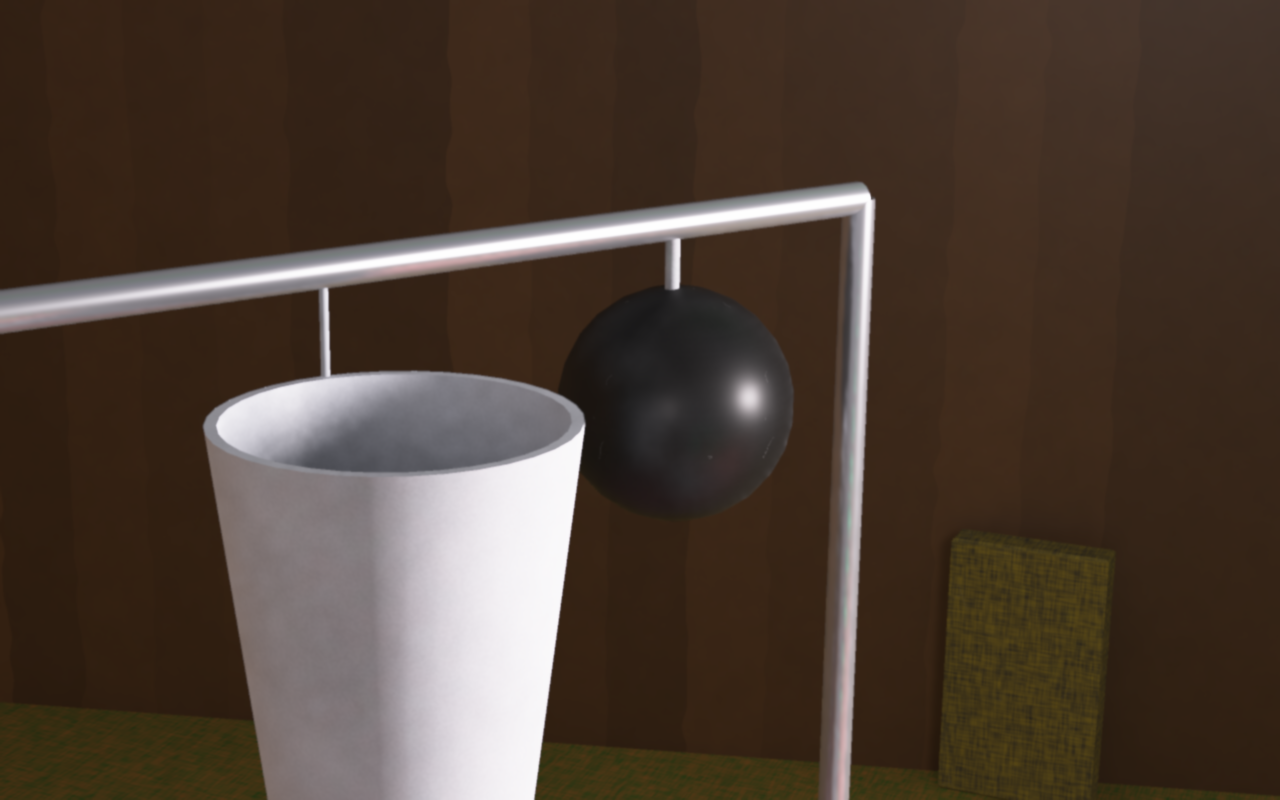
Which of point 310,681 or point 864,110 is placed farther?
point 864,110

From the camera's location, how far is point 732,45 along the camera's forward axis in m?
3.02

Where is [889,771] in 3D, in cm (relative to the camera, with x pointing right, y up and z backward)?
(38.0, -56.6, -326.3)

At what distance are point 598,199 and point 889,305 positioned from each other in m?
0.45

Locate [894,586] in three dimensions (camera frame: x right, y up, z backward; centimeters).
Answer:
(38.0, -27.9, -319.8)

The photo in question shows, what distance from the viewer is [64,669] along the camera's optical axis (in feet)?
11.26

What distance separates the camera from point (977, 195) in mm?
3027

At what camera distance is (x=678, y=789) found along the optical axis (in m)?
3.19

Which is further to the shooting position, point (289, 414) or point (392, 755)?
point (289, 414)

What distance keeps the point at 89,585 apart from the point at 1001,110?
1593 mm

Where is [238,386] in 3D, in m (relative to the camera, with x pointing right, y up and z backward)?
(-0.612, 0.021, -3.262)

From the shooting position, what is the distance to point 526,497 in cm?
47.2

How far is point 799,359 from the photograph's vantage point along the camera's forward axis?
3.13 metres

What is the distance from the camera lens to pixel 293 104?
3.13m

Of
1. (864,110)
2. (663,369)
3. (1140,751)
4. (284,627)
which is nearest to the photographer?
(284,627)

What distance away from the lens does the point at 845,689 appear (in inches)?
26.36

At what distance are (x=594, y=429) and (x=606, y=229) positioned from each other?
55 millimetres

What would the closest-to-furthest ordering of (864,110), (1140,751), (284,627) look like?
1. (284,627)
2. (864,110)
3. (1140,751)

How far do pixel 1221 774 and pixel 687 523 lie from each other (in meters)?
0.88

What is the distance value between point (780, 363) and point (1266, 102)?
2516 millimetres

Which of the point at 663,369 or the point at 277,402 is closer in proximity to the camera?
the point at 277,402

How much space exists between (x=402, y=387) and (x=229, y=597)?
2.90 metres

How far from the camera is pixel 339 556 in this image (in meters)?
0.46
